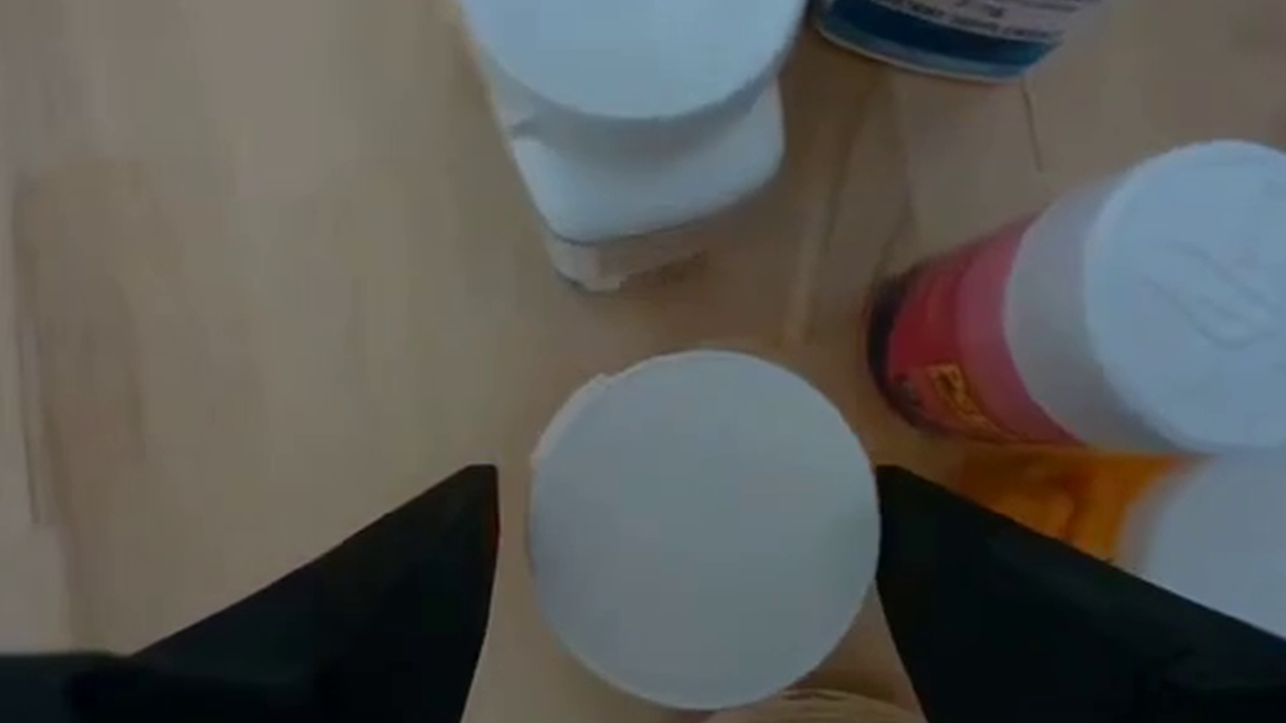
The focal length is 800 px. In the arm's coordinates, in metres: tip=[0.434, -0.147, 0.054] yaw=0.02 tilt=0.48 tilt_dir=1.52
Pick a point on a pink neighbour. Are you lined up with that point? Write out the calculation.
Pink neighbour: at (1114, 319)
Going straight down, the gripper lands at: (698, 511)
Offset right in the image ≈ 0.046 m
Offset up in the image ≈ 0.022 m
Image right, in the arm's axes = (cos(yaw), sin(yaw)) = (cos(0.02), sin(0.02)) = (1.000, 0.020)
Image up, in the arm's axes = (-sin(yaw), cos(yaw)) = (-0.020, 1.000)
Move = offset right × image right + offset up × image up = 0.046 × (1.000, 0.020) + 0.022 × (-0.020, 1.000) = (0.046, 0.023) m
New position = tip + move = (0.434, -0.147) + (0.046, 0.023) = (0.480, -0.124) m
Length of the move = √(0.046² + 0.023²) = 0.051 m
Lined up (within 0.02 m)? 0.051 ≥ 0.02, so no
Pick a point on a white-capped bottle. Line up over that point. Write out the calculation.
White-capped bottle: at (699, 521)
Going straight down, the gripper lands at: (698, 511)
Offset right in the image ≈ -0.002 m
Offset up in the image ≈ -0.001 m
Image right, in the arm's axes = (cos(yaw), sin(yaw)) = (cos(0.02), sin(0.02)) = (1.000, 0.020)
Image up, in the arm's axes = (-sin(yaw), cos(yaw)) = (-0.020, 1.000)
Move = offset right × image right + offset up × image up = -0.002 × (1.000, 0.020) + (-0.001) × (-0.020, 1.000) = (-0.002, -0.001) m
New position = tip + move = (0.434, -0.147) + (-0.002, -0.001) = (0.432, -0.148) m
Length of the move = √((-0.002)² + (-0.001)²) = 0.002 m
Lined up before the move (within 0.02 m)? 0.002 < 0.02, so yes
